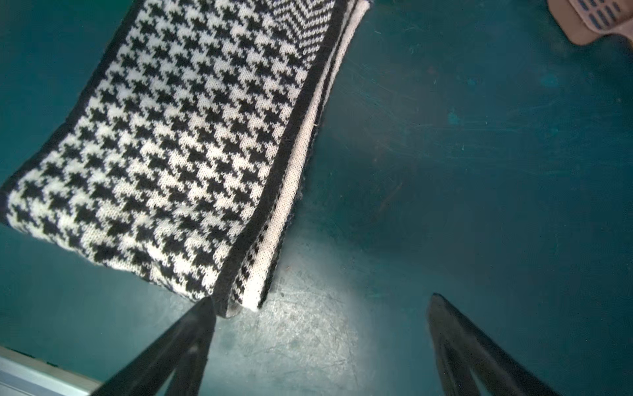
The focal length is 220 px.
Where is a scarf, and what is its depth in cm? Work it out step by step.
Location: (177, 137)
Edges: (87, 84), (305, 161)
Apparent span = √((305 - 87)² + (161 - 84)²) = 231 px
Real span ≈ 23.6 cm
Distance from the camera = focal length × real span / apparent span = 220 × 23.6 / 231 = 22.5 cm
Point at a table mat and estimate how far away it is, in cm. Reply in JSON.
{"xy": [198, 145], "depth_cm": 22.0}
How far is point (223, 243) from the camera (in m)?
0.19
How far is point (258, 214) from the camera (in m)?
0.21
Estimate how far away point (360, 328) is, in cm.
21.6
